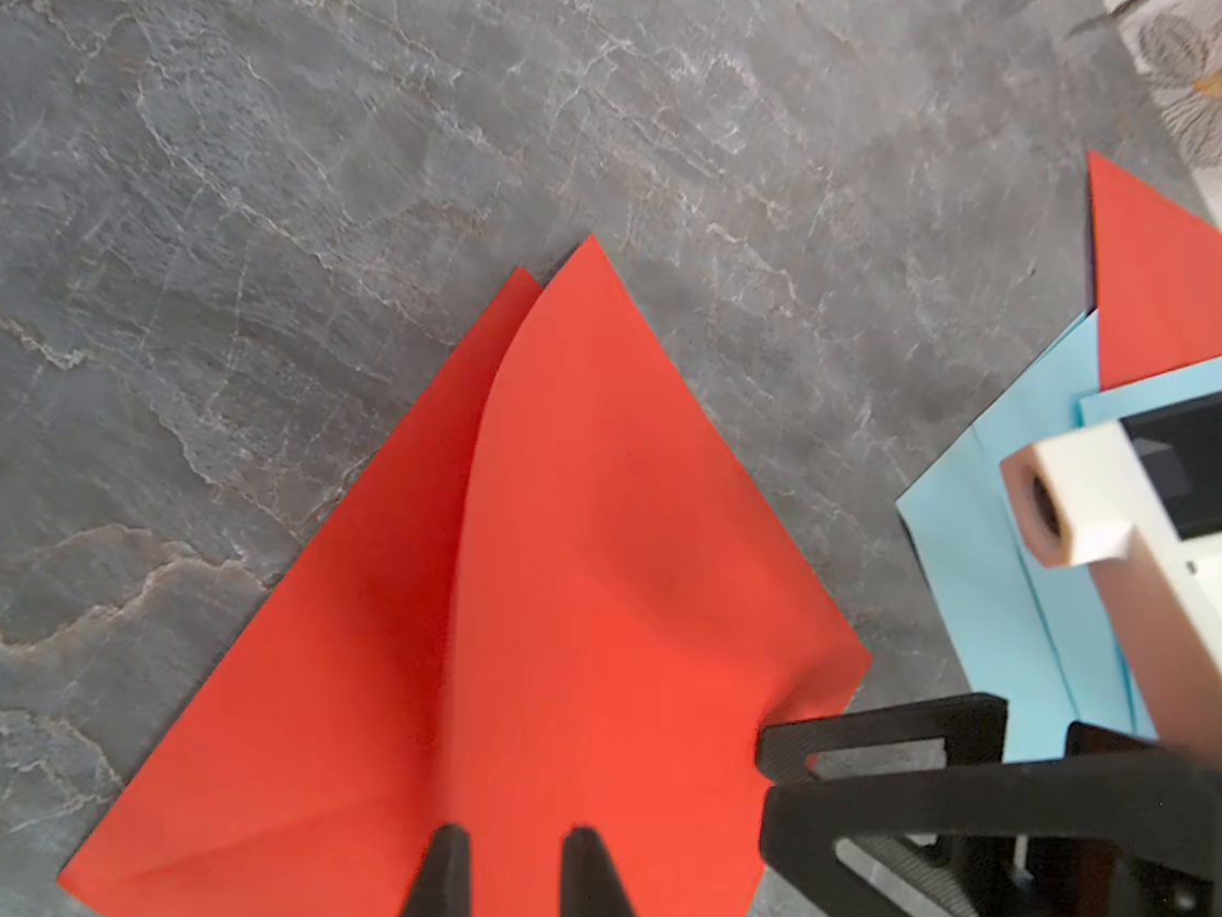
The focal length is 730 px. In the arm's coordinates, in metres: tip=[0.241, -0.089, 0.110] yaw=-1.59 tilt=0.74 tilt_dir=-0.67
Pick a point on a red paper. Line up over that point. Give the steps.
Red paper: at (556, 517)
Spot straight below the gripper: (308, 707)
Gap right in the image ≈ 0.076 m
Gap up in the image ≈ 0.046 m
Image right, in the arm's axes = (cos(yaw), sin(yaw)) = (cos(-1.59), sin(-1.59)) = (-0.019, -1.000)
Image up, in the arm's axes = (-sin(yaw), cos(yaw)) = (1.000, -0.019)
Move = gap right × image right + gap up × image up = 0.076 × (-0.019, -1.000) + 0.046 × (1.000, -0.019) = (0.045, -0.077) m
Goal = tip + move = (0.241, -0.089) + (0.045, -0.077) = (0.286, -0.166) m
Length of the move = √(0.045² + (-0.077)²) = 0.089 m
Lined up to begin with (within 0.02 m)? 0.089 ≥ 0.02, so no
